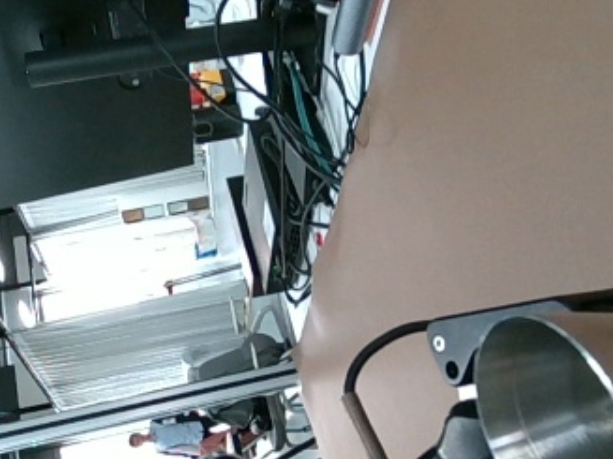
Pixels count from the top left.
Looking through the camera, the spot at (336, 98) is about 84.0 cm away.
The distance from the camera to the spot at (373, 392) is 84.5 cm.
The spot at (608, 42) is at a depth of 36.5 cm.
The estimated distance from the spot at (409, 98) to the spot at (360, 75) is 13.9 cm.
